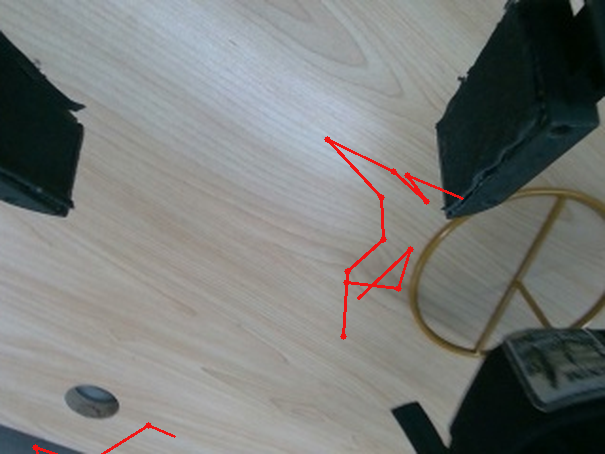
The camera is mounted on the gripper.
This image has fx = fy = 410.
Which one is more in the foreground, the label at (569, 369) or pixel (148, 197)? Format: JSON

{"result": "label at (569, 369)"}

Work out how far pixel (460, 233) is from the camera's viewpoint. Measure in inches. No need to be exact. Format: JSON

{"result_in": 11}

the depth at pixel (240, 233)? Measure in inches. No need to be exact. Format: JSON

{"result_in": 11}

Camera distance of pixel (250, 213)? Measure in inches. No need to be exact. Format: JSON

{"result_in": 11}

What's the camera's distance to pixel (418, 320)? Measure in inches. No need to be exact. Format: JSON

{"result_in": 13}

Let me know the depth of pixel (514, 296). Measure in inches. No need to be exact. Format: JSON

{"result_in": 13}

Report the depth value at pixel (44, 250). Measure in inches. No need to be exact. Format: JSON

{"result_in": 12}

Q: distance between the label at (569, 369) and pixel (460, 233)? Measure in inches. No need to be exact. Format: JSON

{"result_in": 6}

